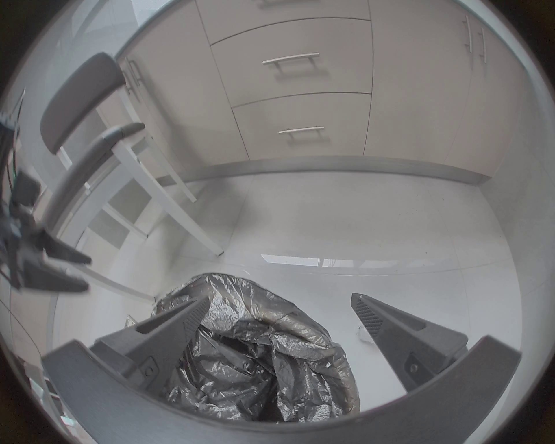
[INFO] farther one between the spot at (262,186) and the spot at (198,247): The spot at (262,186).
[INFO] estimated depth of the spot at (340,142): 47.3 centimeters.
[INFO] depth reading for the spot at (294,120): 44.3 centimeters.
